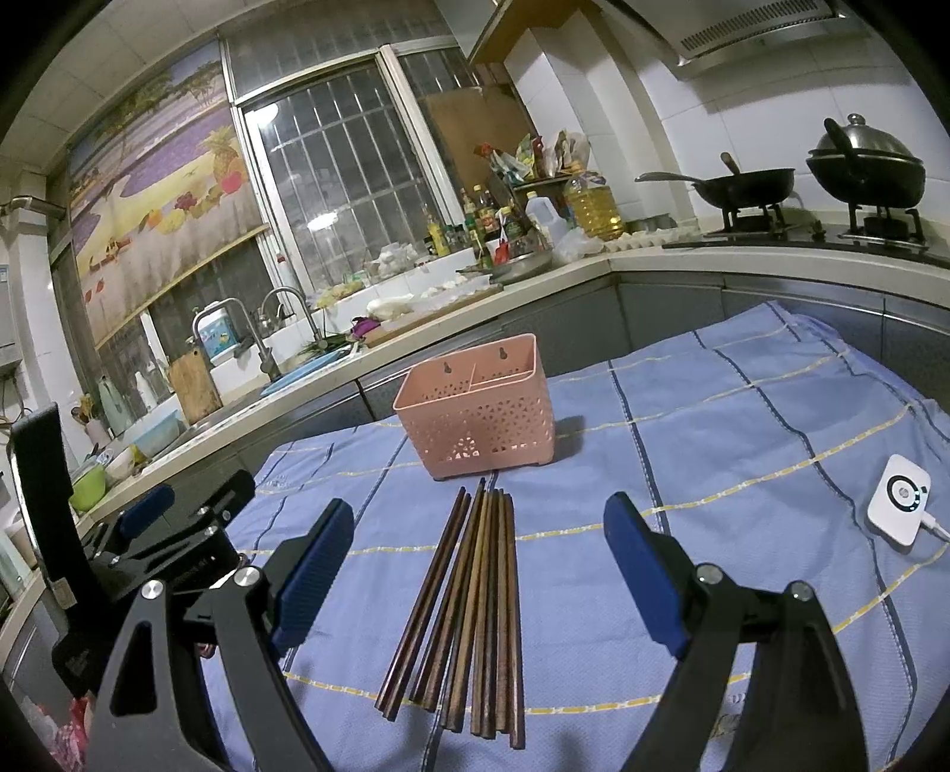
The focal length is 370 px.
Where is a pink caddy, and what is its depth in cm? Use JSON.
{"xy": [478, 415], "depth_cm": 38.1}
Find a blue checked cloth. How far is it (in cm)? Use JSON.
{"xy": [743, 427], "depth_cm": 30.4}
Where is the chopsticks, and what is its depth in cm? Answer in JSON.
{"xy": [475, 606], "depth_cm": 25.8}
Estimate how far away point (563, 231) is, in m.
1.137
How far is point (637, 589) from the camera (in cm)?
8.8
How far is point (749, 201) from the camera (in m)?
0.575
